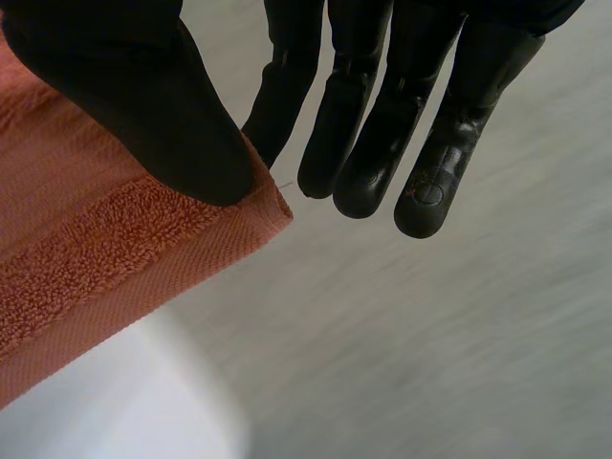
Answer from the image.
What's the depth of the spot at (598,209) in this frame? Answer: 53.9cm
Does the camera see the spot at (565,76) from a shorter distance than the spot at (98,404)? Answer: no
If I drew a straight line from the spot at (518,308) to the spot at (307,296), how long would it be? Answer: 32.0cm
How far back from the lens is the spot at (518,308)? Answer: 56.6cm
